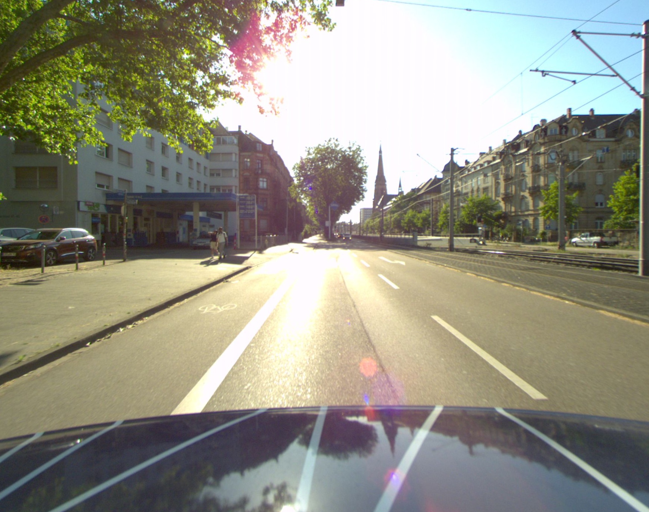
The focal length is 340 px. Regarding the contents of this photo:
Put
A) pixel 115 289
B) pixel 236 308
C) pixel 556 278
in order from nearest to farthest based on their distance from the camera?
pixel 236 308 → pixel 115 289 → pixel 556 278

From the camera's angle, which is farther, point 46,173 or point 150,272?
point 46,173

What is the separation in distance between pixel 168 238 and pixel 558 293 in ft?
133

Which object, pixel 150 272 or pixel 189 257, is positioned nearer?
pixel 150 272

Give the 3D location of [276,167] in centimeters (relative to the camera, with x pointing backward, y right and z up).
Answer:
(-7242, -1032, 1920)

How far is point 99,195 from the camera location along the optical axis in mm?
28675

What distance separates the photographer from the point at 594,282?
31.4 ft

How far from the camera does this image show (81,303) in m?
7.69

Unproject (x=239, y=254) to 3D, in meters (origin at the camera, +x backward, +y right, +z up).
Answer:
(-23.25, -5.79, 0.14)

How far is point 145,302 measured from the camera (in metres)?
8.10

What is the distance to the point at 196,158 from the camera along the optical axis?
50.5 metres

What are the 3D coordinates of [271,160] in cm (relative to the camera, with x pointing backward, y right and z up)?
(-6496, -1024, 1872)

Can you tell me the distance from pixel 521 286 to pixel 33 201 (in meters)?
32.8

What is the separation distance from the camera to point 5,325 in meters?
5.90

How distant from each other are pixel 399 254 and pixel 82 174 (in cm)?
2527

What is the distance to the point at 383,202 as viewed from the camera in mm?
54307

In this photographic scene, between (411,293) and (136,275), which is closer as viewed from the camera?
(411,293)

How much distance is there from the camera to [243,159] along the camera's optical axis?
58.0 metres

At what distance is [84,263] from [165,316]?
12.9 meters

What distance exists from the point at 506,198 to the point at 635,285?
65239 mm

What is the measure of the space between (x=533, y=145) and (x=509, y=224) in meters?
14.9

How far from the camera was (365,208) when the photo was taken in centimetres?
5443

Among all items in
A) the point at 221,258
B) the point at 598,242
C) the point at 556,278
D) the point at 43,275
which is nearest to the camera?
the point at 556,278
